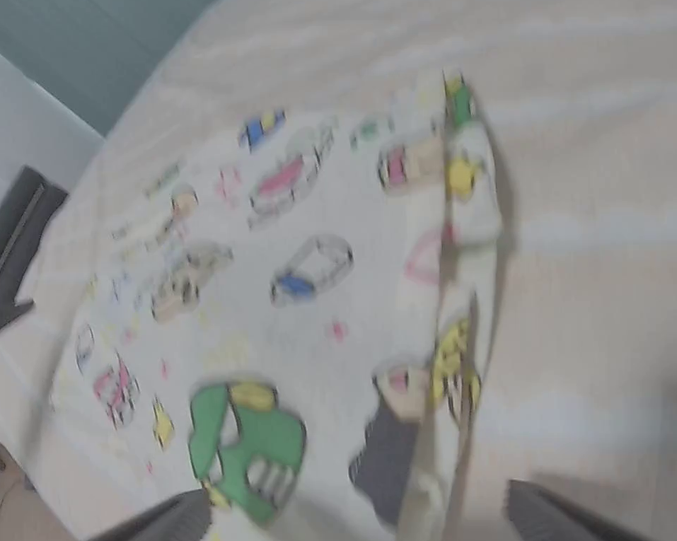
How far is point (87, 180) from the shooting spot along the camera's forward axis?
69.1 centimetres

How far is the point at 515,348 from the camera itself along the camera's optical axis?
120 mm

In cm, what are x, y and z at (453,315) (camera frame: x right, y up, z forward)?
(4.1, -1.6, 12.6)

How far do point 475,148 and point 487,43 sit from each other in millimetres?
125

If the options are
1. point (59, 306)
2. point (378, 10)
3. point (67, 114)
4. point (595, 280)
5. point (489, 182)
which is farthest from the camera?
point (67, 114)

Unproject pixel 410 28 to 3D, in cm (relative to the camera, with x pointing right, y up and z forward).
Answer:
(5.8, 20.3, 27.4)

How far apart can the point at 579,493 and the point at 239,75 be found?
0.517 m

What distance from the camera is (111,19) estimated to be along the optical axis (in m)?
1.410

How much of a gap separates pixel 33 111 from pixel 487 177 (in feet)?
8.394

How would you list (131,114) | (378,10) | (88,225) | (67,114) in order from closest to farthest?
(378,10) < (88,225) < (131,114) < (67,114)

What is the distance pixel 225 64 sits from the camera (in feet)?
1.675

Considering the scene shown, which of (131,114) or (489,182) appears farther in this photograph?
(131,114)

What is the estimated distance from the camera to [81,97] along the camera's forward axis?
5.973 ft

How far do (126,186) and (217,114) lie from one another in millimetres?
187

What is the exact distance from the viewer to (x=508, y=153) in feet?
0.540

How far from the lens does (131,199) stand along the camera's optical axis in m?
0.430

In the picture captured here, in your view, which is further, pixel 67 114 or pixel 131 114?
pixel 67 114

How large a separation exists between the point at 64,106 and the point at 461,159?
2604mm

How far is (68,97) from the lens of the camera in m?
1.817

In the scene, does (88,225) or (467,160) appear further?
(88,225)

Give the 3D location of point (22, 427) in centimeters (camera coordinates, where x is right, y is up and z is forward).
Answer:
(-37.4, -17.4, 32.4)

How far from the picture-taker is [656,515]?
0.070m

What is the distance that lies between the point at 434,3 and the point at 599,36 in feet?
0.525
